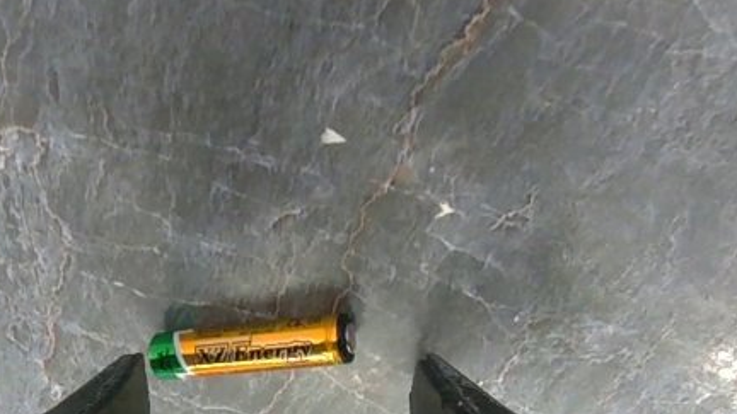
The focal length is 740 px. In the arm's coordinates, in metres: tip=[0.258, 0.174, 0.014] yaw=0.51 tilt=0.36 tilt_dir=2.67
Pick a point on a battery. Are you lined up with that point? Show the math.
Battery: pixel (251, 345)
Where the gripper would land: (281, 365)
Gap right in the image ≈ -0.007 m
Gap up in the image ≈ 0.004 m
Image right, in the arm's axes = (cos(yaw), sin(yaw)) = (cos(0.51), sin(0.51)) = (0.873, 0.488)
Image up, in the arm's axes = (-sin(yaw), cos(yaw)) = (-0.488, 0.873)
Move = gap right · image right + gap up · image up = -0.007 · (0.873, 0.488) + 0.004 · (-0.488, 0.873) = (-0.008, 0.000) m
Target = tip + move = (0.258, 0.174) + (-0.008, 0.000) = (0.250, 0.174) m
Distance to move = √((-0.008)² + 0.000²) = 0.008 m
Lined up (within 0.02 m)? 0.008 < 0.02, so yes
